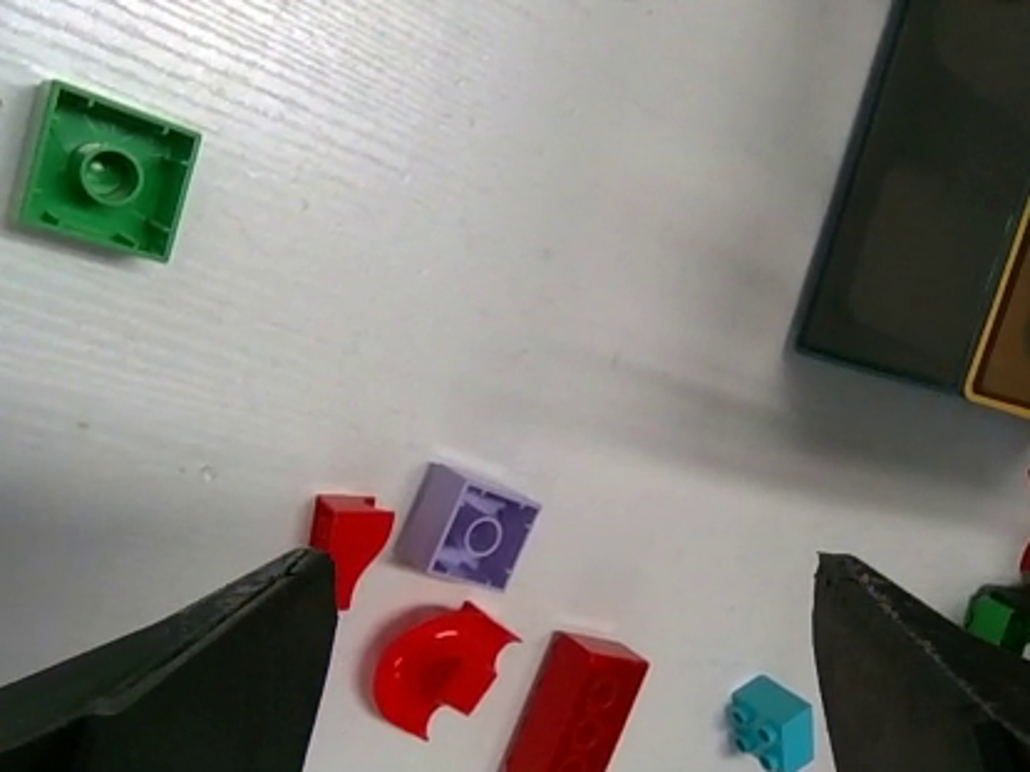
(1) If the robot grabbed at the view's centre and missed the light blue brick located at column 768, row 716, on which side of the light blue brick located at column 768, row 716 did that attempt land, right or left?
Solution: Left.
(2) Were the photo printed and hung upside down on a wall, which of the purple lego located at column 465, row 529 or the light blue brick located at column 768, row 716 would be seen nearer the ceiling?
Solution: The light blue brick.
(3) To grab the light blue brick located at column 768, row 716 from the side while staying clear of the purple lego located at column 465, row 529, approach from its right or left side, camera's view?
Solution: Right.
